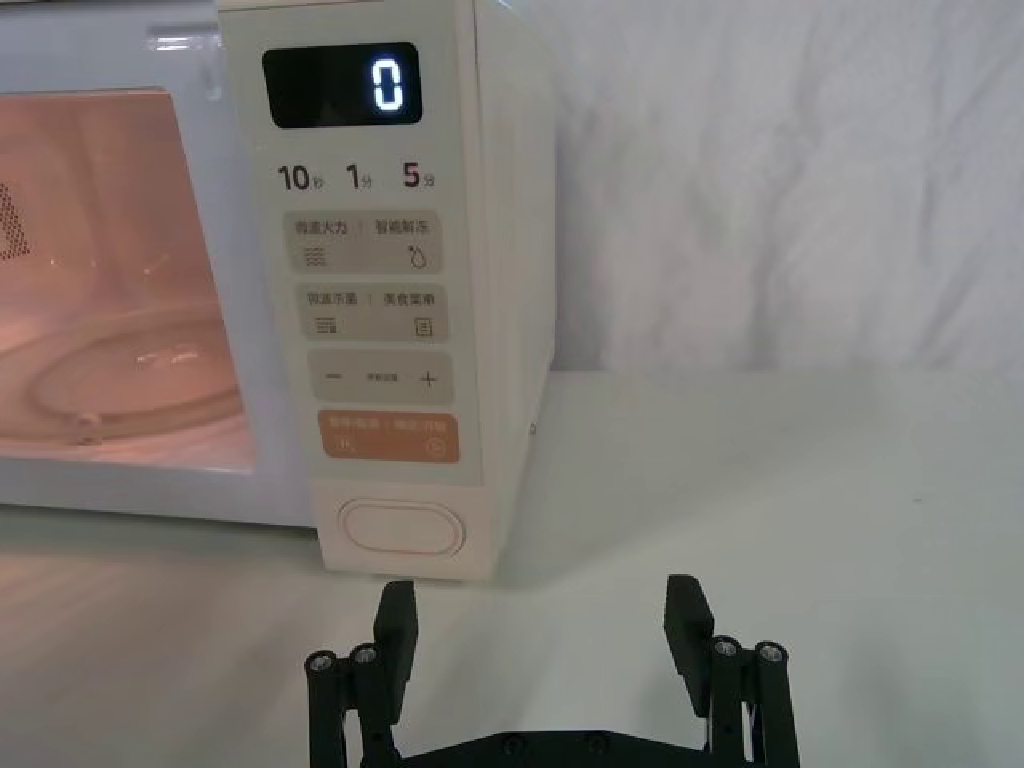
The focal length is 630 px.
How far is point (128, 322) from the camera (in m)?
0.523
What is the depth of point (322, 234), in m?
0.225
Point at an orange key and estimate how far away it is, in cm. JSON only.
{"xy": [392, 436], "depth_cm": 25.7}
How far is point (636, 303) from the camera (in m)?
0.581
